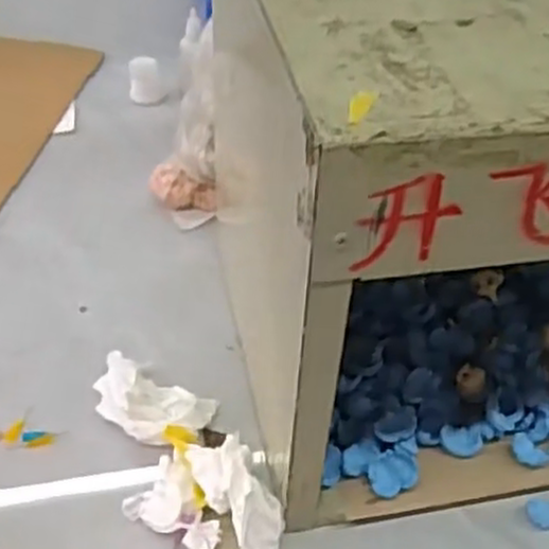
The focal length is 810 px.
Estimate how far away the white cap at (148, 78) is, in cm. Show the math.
Edges: (147, 56), (147, 105)
Actual size ≈ 5.2 cm
Apparent size = 105 − 56 = 49 px
Depth = focal length × actual size / apparent size = 810 × 5.2 / 49 = 86.0 cm
